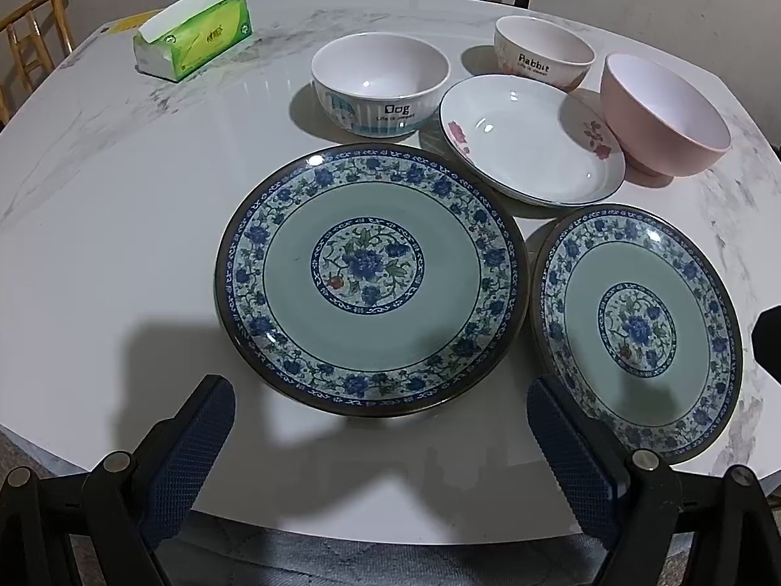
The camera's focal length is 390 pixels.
the blue-and-white floral plate at (374, 275) breadth (mm)	192
the pink bowl at (665, 125) ↔ the green tissue pack at (208, 21) distance (mm)	488
